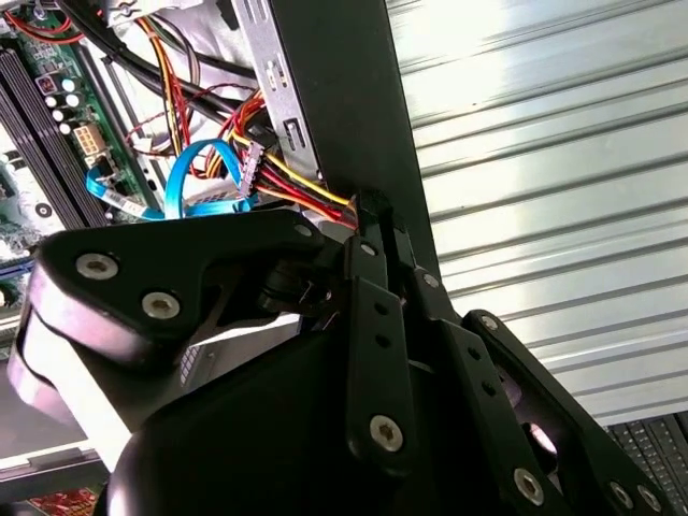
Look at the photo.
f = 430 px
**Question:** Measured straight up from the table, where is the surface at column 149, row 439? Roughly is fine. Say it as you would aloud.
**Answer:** Two hundred ninety-three millimetres

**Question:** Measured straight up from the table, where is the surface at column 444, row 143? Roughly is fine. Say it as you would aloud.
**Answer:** Zero millimetres

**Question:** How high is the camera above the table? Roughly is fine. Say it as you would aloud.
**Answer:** Three hundred thirty-three millimetres

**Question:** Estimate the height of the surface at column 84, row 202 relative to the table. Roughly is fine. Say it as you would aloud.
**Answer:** Thirty-one millimetres

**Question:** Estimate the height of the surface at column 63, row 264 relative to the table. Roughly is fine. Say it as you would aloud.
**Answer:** Two hundred seventy-three millimetres

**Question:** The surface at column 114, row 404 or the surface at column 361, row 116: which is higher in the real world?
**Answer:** The surface at column 114, row 404

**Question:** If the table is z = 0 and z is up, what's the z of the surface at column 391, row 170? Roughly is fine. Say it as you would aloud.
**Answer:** One hundred seventy-six millimetres

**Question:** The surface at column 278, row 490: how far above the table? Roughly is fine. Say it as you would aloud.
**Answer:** Two hundred ninety-five millimetres

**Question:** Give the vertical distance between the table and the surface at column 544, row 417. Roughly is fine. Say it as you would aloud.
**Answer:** Two hundred sixty millimetres

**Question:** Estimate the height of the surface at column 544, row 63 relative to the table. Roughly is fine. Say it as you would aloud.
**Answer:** Zero millimetres

